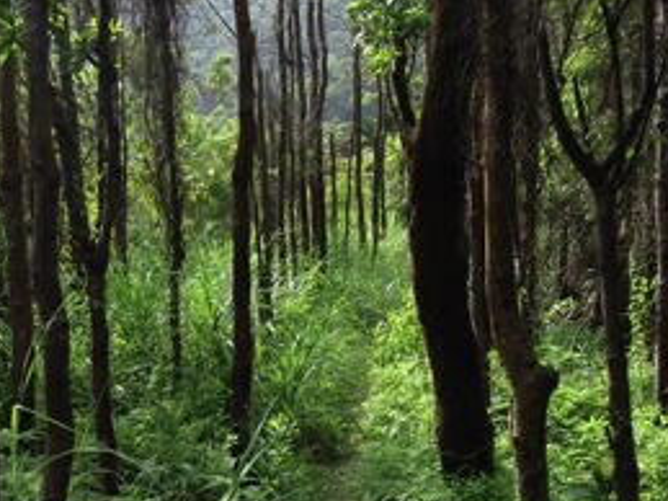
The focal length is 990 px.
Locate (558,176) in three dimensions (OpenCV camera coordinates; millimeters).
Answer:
(2644, -863, 12674)

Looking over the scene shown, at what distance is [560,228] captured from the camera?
1396cm

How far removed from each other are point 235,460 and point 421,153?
239 cm

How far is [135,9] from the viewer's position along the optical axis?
10.6m

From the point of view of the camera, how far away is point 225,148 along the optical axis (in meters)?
29.2

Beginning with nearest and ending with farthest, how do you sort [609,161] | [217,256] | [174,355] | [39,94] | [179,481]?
1. [609,161]
2. [39,94]
3. [179,481]
4. [174,355]
5. [217,256]

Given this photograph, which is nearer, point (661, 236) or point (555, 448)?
point (661, 236)

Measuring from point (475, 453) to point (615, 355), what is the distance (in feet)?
8.58

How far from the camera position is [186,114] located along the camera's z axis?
24530 millimetres

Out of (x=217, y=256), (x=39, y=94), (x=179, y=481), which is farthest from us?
(x=217, y=256)

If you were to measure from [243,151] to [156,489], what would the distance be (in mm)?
2744

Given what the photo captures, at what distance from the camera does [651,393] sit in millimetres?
9325

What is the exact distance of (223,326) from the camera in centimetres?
986

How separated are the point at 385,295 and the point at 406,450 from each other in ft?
29.1

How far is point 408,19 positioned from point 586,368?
4792mm

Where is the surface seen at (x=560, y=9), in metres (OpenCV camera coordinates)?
(1.52, -1.64, 7.30)

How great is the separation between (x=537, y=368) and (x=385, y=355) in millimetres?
6583

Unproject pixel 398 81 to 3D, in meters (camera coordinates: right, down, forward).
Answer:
(0.41, -1.14, 7.02)

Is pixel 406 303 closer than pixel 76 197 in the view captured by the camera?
No

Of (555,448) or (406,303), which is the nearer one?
(555,448)

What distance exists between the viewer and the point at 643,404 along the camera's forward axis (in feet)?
29.6

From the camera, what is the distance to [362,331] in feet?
45.2

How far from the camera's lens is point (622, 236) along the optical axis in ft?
40.1
